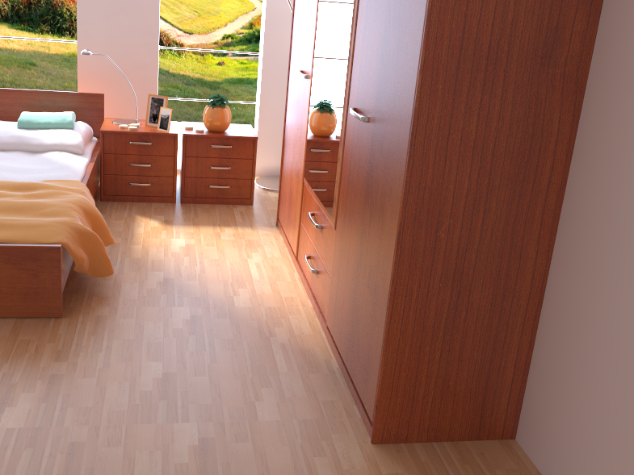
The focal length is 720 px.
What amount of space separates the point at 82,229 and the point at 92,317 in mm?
357

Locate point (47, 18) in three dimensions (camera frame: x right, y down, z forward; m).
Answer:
(-2.42, -1.97, 6.28)

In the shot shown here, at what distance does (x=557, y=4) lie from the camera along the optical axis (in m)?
1.82

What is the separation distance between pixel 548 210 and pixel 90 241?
5.88ft

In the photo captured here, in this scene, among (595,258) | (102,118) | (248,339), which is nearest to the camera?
(595,258)

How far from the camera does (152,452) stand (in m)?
2.05

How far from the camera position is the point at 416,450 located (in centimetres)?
218

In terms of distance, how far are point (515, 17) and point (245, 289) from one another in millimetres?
1767

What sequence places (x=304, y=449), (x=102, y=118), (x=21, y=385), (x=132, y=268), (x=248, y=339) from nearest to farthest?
(x=304, y=449) → (x=21, y=385) → (x=248, y=339) → (x=132, y=268) → (x=102, y=118)

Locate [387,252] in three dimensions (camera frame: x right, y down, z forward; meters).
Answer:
(0.20, 0.04, 2.08)

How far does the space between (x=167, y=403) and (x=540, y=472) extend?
1144 millimetres

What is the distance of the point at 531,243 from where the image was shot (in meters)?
2.05

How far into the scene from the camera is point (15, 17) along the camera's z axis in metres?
6.21

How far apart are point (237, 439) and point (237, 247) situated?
160 centimetres

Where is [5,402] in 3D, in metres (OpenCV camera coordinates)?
(-0.96, 0.51, 2.20)

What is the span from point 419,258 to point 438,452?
618 mm

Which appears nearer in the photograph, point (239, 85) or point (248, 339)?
point (248, 339)

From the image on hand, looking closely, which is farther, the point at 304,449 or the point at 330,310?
the point at 330,310

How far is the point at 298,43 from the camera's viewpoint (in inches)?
137

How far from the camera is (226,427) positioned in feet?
7.20

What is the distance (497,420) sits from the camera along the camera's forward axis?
2245 mm

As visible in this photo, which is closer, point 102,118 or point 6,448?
point 6,448

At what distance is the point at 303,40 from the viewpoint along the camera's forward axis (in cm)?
337
